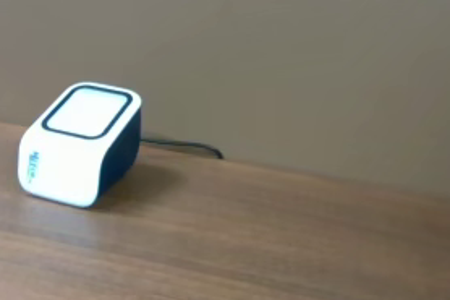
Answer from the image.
Before I do anything, I need to know how wide the white barcode scanner is. Tell me briefly. Around 10.9 cm, I'd say.
distance from camera to the white barcode scanner? Tell me briefly. Close to 49.5 cm.
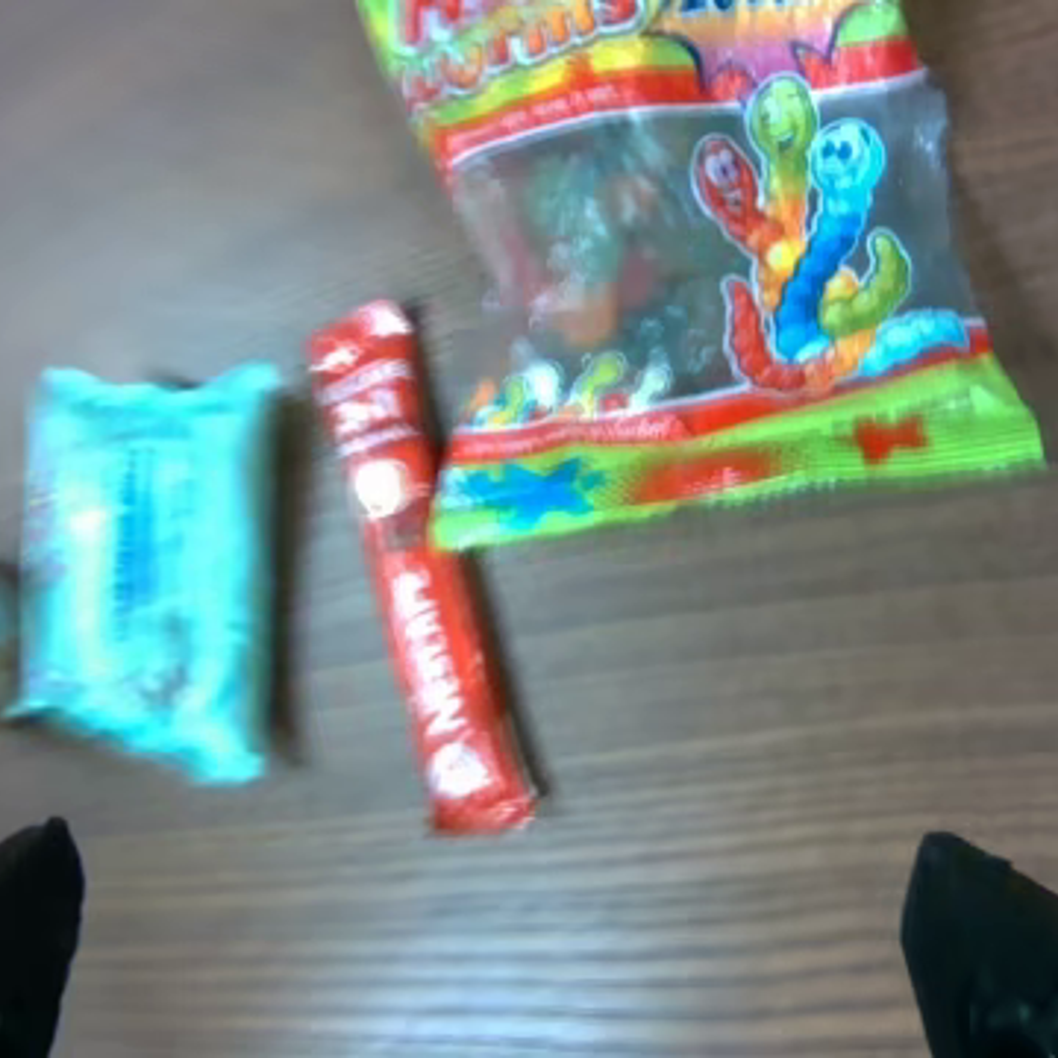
Before I do anything, I need to know how wide the candy bag at (151, 454) is. Tell me briefly. Around 7.3 cm, I'd say.
distance from camera to the red stick sachet? Tell me briefly. Close to 27.4 cm.
